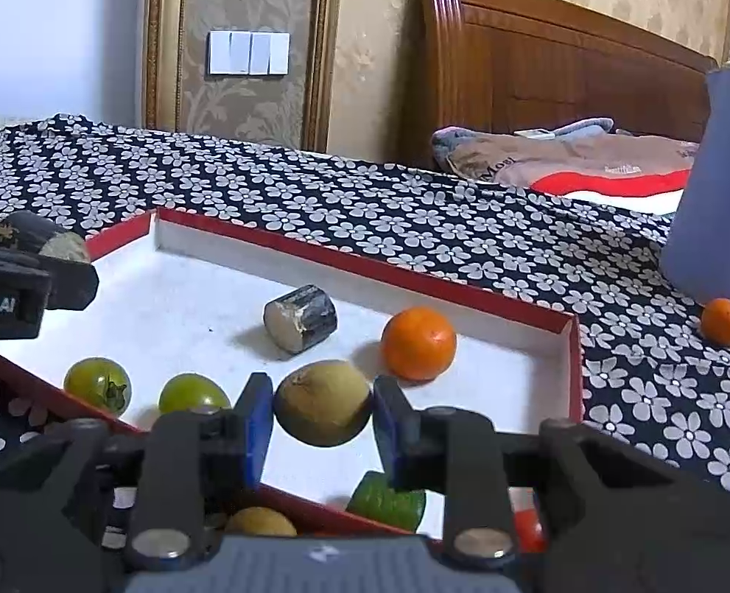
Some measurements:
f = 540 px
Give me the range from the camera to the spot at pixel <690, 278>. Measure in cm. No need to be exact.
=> 47 cm
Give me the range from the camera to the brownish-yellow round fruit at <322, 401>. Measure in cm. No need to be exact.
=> 14 cm
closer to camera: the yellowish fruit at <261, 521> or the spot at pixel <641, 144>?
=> the yellowish fruit at <261, 521>
